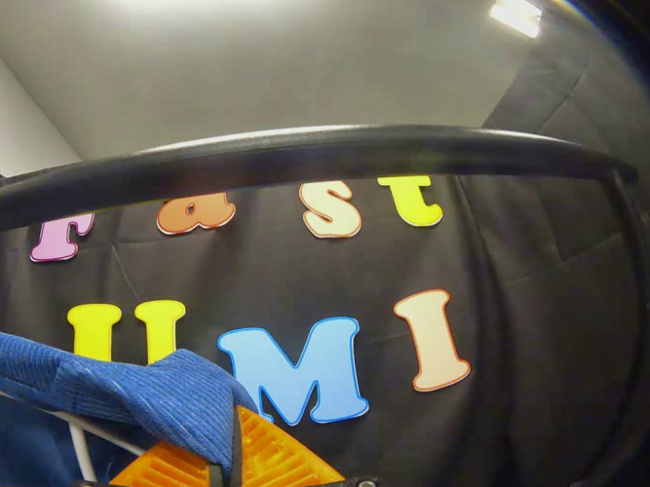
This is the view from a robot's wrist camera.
Input: camera to pixel (164, 98) distance pls
I need it in cm.
Output: Around 186.9 cm.
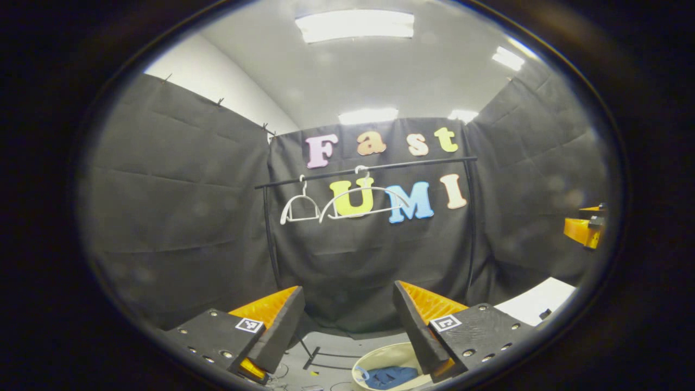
Input: camera to pixel (423, 202) distance pls
I need it in cm.
Output: Around 120.9 cm.
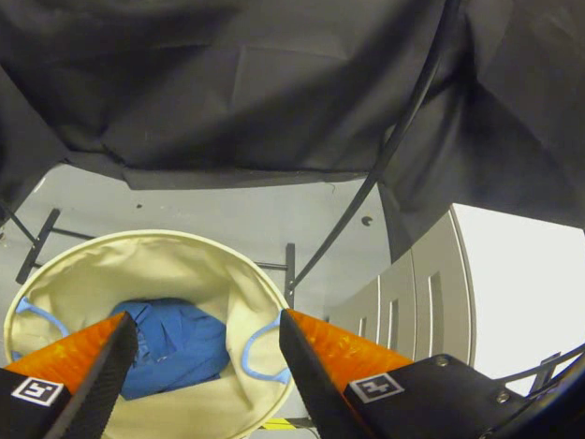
Input: camera to pixel (390, 62) distance pls
I need it in cm.
Output: Around 77.8 cm.
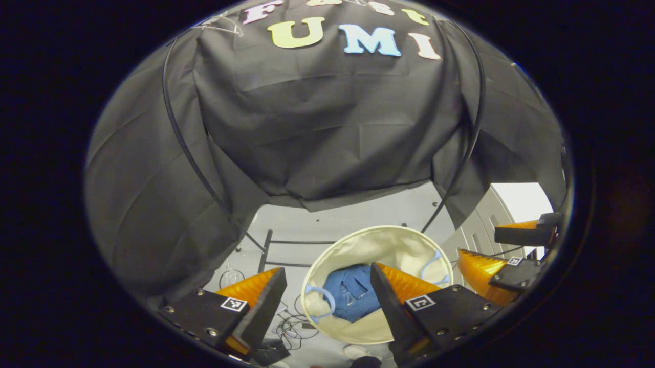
Input: camera to pixel (304, 223) distance pls
I need it in cm.
Output: Around 103.3 cm.
